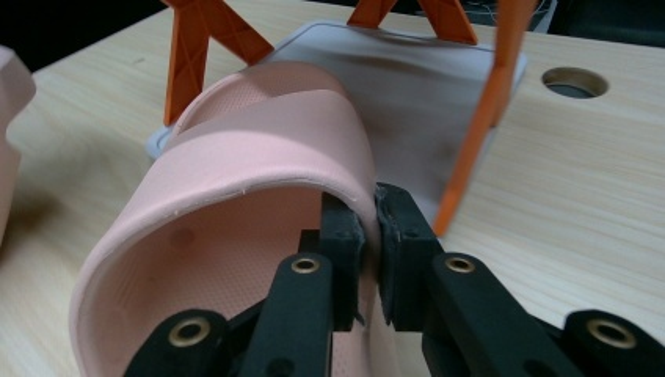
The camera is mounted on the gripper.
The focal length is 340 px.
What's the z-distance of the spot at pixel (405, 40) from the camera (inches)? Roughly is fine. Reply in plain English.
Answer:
The distance from the camera to the spot at pixel (405, 40) is 14 in.
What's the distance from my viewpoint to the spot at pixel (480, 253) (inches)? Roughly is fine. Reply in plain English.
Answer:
Seen from the camera, the spot at pixel (480, 253) lies at a depth of 8 in.
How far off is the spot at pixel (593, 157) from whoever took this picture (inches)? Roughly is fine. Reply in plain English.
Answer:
In camera coordinates, the spot at pixel (593, 157) has a depth of 9 in.
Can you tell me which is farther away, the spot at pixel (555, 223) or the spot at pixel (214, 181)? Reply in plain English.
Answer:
Of the two, the spot at pixel (555, 223) and the spot at pixel (214, 181), the farther is the spot at pixel (555, 223).
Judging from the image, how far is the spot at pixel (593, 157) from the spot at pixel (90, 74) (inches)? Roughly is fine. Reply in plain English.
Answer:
In the real scene, the spot at pixel (593, 157) and the spot at pixel (90, 74) are separated by 20 in, point to point.
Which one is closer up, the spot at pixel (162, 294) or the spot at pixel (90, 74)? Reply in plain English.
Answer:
In this photo, of the spot at pixel (162, 294) and the spot at pixel (90, 74), the one closer to the camera is the spot at pixel (162, 294).
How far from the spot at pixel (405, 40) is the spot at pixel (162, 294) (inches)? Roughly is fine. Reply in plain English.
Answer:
In the real scene, the spot at pixel (162, 294) and the spot at pixel (405, 40) are separated by 13 in, point to point.
